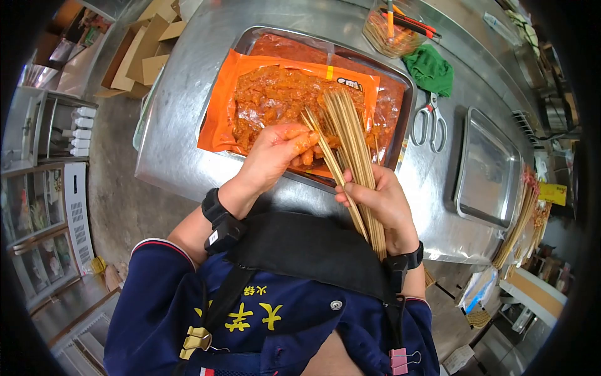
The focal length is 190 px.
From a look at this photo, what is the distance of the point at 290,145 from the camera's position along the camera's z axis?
236 millimetres

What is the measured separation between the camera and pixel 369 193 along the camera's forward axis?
22.8 cm

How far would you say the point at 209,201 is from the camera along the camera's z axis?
0.809 feet

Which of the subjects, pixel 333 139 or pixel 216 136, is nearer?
pixel 333 139

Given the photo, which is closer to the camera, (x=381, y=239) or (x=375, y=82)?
(x=381, y=239)

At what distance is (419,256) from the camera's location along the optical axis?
242 millimetres

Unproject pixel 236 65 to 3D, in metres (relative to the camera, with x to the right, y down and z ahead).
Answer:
(-0.114, -0.240, 0.319)

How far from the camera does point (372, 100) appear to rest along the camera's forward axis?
1.043ft

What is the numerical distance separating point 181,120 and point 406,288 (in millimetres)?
557

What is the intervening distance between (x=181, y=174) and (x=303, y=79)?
0.318 meters

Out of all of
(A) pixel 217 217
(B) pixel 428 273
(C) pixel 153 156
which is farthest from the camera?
(B) pixel 428 273

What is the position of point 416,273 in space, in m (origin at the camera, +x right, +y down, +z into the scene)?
(0.211, 0.150, 0.257)

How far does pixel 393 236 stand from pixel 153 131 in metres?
0.546

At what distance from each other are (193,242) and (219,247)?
0.056 m

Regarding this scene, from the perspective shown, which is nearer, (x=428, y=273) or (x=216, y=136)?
(x=216, y=136)

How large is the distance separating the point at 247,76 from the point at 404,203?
33.4cm

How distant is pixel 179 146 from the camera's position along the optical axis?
369 millimetres

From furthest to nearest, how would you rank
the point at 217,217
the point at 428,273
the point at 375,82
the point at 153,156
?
1. the point at 428,273
2. the point at 153,156
3. the point at 375,82
4. the point at 217,217

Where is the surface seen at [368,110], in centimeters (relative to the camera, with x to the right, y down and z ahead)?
(13.7, -13.9, 31.9)

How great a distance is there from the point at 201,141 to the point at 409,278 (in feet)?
1.394

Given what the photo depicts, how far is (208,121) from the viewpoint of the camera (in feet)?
1.007

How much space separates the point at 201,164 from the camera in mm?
373

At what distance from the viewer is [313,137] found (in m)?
0.237
